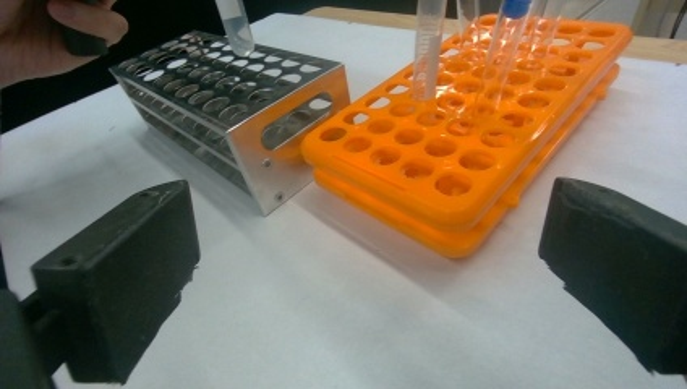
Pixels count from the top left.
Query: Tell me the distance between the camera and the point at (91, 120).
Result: 44.5 cm
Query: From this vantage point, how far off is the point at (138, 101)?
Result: 34.8 cm
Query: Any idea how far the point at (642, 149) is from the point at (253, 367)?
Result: 28.1 cm
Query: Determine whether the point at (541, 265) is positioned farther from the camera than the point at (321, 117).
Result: no
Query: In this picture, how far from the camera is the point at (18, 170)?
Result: 38.1 cm
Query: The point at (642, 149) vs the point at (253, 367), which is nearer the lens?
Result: the point at (253, 367)
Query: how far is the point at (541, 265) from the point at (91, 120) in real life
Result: 51.6 cm
